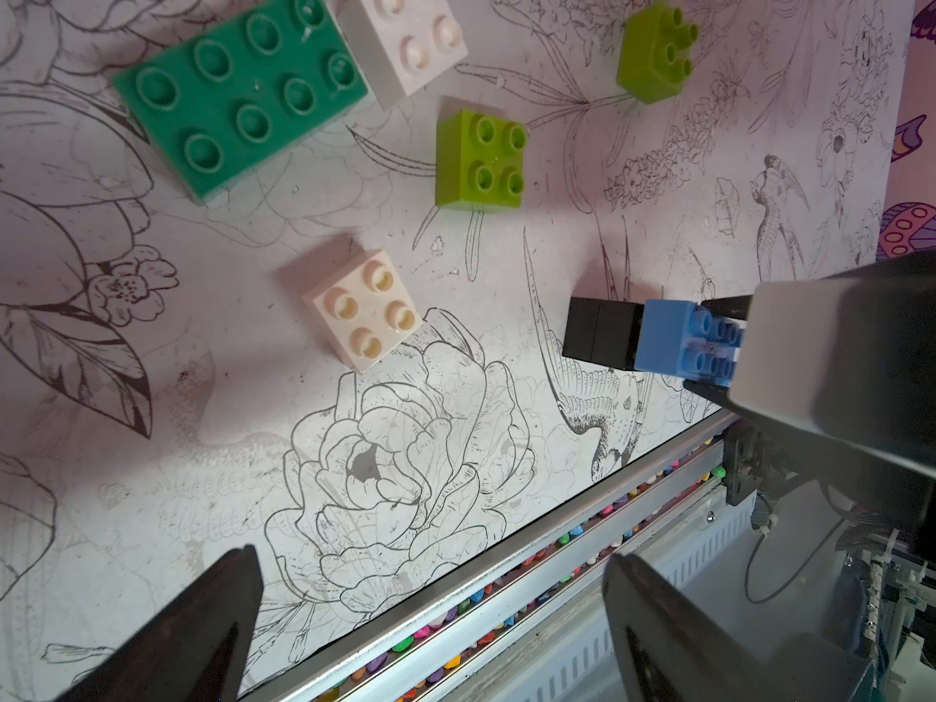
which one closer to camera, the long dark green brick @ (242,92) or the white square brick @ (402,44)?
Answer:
The long dark green brick is the nearer one.
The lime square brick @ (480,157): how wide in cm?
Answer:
Around 3.6 centimeters across.
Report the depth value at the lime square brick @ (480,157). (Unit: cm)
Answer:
Maybe 15.7 centimeters.
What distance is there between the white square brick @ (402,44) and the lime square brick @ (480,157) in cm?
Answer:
Estimated: 4.4 centimeters.
